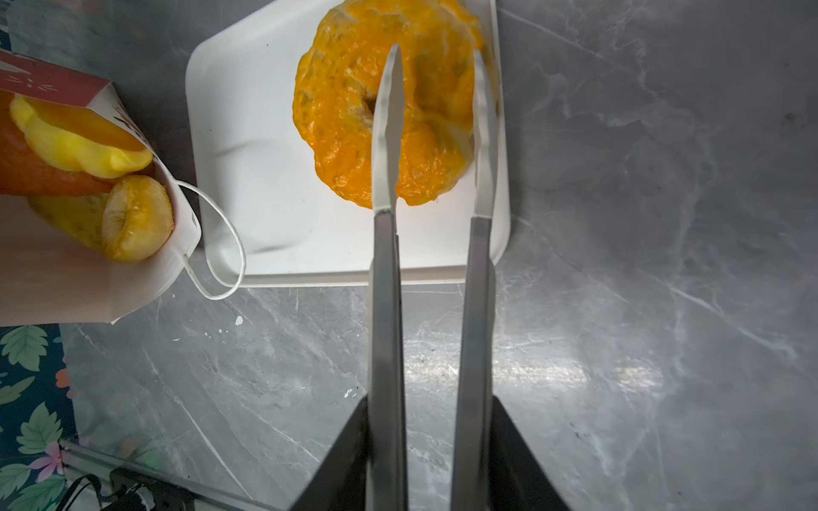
The forward distance from the fingertips along the gripper's axis to the pale golden pastry located at (436, 30) is 134 millimeters.
The horizontal and vertical correction to target the pale golden pastry located at (436, 30) is 7 millimeters to the right and 117 millimeters up.
To grasp the white tray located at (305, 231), the jaws have to slide left.
Looking down the gripper's axis, the fingertips are behind the white tray by 173 millimeters.
